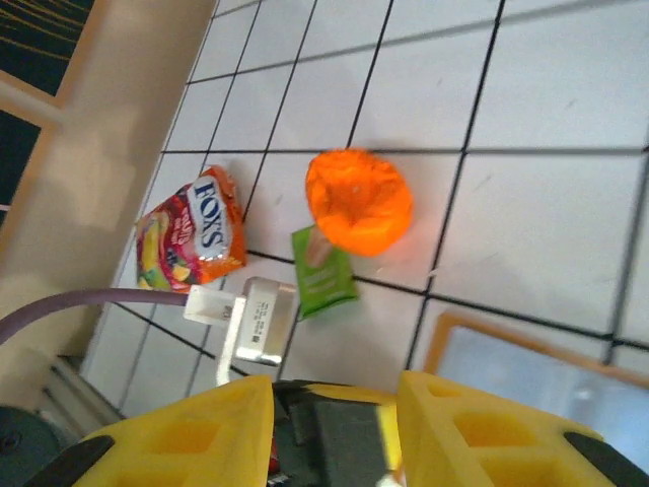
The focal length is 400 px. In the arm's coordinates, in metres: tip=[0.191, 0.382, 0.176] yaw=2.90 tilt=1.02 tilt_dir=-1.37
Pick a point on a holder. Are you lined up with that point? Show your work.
Holder: pixel (527, 375)
Going straight down, the gripper lands at: (503, 408)
Error right in the image ≈ 0.017 m
Error up in the image ≈ 0.014 m
Image right, in the arm's axes = (cos(yaw), sin(yaw)) = (cos(2.90), sin(2.90)) = (-0.971, 0.239)
Image up, in the arm's axes = (-sin(yaw), cos(yaw)) = (-0.239, -0.971)
Move = error right * image right + error up * image up = 0.017 * (-0.971, 0.239) + 0.014 * (-0.239, -0.971) = (-0.020, -0.010) m
Target = tip + move = (0.191, 0.382) + (-0.020, -0.010) = (0.171, 0.372) m
Length of the move = sqrt((-0.020)^2 + (-0.010)^2) = 0.022 m
Lined up (within 0.02 m)? 0.022 >= 0.02, so no
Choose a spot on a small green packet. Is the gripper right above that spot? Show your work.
Small green packet: pixel (325, 274)
Going straight down, the gripper lands at: (503, 408)
Error right in the image ≈ -0.102 m
Error up in the image ≈ 0.093 m
Image right, in the arm's axes = (cos(yaw), sin(yaw)) = (cos(2.90), sin(2.90)) = (-0.971, 0.239)
Image up, in the arm's axes = (-sin(yaw), cos(yaw)) = (-0.239, -0.971)
Move = error right * image right + error up * image up = -0.102 * (-0.971, 0.239) + 0.093 * (-0.239, -0.971) = (0.077, -0.115) m
Target = tip + move = (0.191, 0.382) + (0.077, -0.115) = (0.268, 0.267) m
Length of the move = sqrt(0.077^2 + (-0.115)^2) = 0.138 m
Lined up (within 0.02 m)? 0.138 >= 0.02, so no
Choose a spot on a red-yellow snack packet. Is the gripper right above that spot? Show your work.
Red-yellow snack packet: pixel (191, 235)
Going straight down, the gripper lands at: (503, 408)
Error right in the image ≈ -0.231 m
Error up in the image ≈ 0.151 m
Image right, in the arm's axes = (cos(yaw), sin(yaw)) = (cos(2.90), sin(2.90)) = (-0.971, 0.239)
Image up, in the arm's axes = (-sin(yaw), cos(yaw)) = (-0.239, -0.971)
Move = error right * image right + error up * image up = -0.231 * (-0.971, 0.239) + 0.151 * (-0.239, -0.971) = (0.188, -0.202) m
Target = tip + move = (0.191, 0.382) + (0.188, -0.202) = (0.379, 0.180) m
Length of the move = sqrt(0.188^2 + (-0.202)^2) = 0.276 m
Lined up (within 0.02 m)? 0.276 >= 0.02, so no
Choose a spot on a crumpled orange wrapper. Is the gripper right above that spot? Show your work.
Crumpled orange wrapper: pixel (360, 200)
Going straight down, the gripper lands at: (503, 408)
Error right in the image ≈ -0.049 m
Error up in the image ≈ 0.120 m
Image right, in the arm's axes = (cos(yaw), sin(yaw)) = (cos(2.90), sin(2.90)) = (-0.971, 0.239)
Image up, in the arm's axes = (-sin(yaw), cos(yaw)) = (-0.239, -0.971)
Move = error right * image right + error up * image up = -0.049 * (-0.971, 0.239) + 0.120 * (-0.239, -0.971) = (0.019, -0.128) m
Target = tip + move = (0.191, 0.382) + (0.019, -0.128) = (0.210, 0.254) m
Length of the move = sqrt(0.019^2 + (-0.128)^2) = 0.129 m
Lined up (within 0.02 m)? 0.129 >= 0.02, so no
